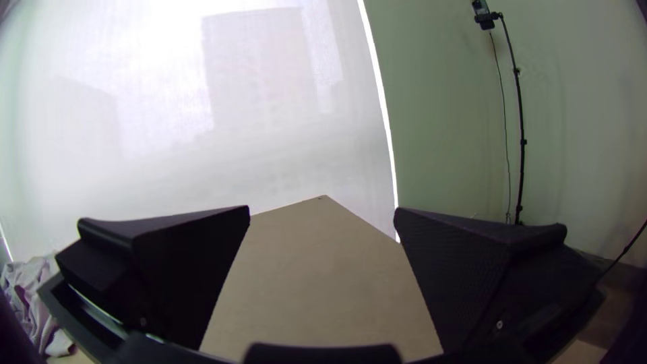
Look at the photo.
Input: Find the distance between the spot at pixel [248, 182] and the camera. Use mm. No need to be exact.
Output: 573
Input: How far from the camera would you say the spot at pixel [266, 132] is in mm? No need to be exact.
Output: 583
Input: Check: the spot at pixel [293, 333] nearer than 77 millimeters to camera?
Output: No.
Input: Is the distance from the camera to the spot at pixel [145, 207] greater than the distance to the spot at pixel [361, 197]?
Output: No.
